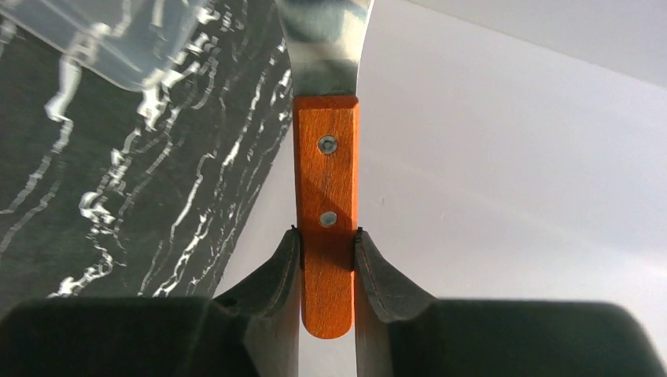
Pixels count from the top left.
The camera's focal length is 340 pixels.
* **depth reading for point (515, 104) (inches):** 18.6
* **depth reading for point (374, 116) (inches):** 19.3
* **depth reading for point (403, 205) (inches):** 18.6
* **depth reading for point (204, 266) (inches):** 14.8
